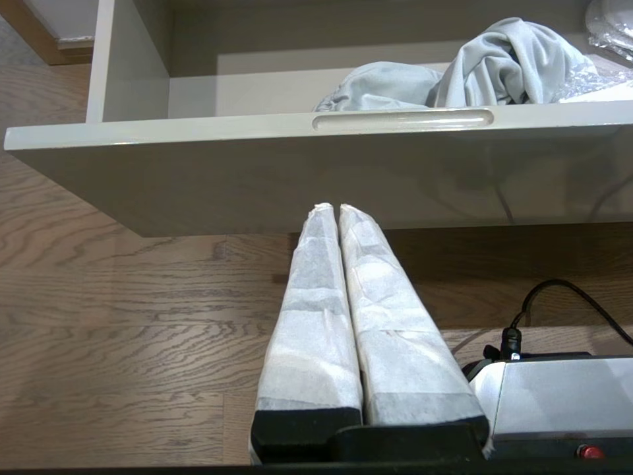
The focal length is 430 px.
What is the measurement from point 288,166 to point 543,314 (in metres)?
0.735

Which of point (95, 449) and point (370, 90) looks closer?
point (370, 90)

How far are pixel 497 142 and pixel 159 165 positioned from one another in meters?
0.250

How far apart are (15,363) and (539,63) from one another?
1029mm

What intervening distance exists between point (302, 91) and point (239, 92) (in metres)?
0.080

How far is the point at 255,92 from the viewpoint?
54.3cm

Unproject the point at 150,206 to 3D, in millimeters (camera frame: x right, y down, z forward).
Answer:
(-162, -30, 410)

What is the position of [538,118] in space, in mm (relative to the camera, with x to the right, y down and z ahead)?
(149, -80, 295)

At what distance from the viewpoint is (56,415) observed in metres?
0.810

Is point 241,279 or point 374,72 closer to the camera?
point 374,72

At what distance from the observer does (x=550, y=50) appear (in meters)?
0.468

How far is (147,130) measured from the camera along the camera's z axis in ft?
0.963

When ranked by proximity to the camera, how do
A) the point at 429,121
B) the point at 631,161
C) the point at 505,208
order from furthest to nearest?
1. the point at 505,208
2. the point at 631,161
3. the point at 429,121

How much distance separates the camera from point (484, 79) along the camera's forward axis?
44.5 cm

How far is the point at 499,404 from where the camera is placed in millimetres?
581

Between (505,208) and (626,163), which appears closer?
(626,163)

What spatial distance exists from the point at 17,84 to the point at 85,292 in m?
0.571

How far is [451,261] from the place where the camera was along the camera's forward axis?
35.03 inches

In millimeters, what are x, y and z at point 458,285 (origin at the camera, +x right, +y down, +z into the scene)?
(285, 97, 877)

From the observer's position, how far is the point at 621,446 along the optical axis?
22.13 inches

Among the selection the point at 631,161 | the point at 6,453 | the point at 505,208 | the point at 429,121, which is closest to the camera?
the point at 429,121

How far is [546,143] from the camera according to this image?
1.030 ft

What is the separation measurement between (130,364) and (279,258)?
1.201 feet
